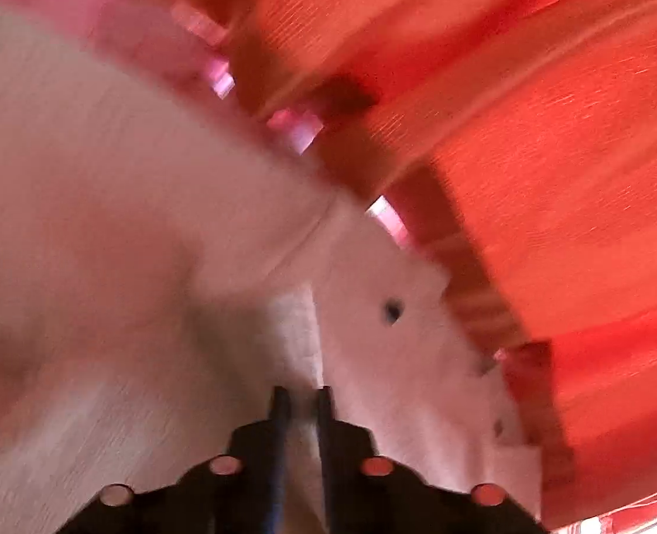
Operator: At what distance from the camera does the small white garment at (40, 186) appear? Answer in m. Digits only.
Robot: 0.116
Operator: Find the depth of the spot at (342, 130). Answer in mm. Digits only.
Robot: 252
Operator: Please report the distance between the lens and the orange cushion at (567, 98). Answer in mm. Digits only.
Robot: 180
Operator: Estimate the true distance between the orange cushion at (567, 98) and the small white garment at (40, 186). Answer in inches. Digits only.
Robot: 11.5
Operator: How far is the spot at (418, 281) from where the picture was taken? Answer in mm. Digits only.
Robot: 266
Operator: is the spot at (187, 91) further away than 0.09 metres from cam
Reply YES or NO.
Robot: YES
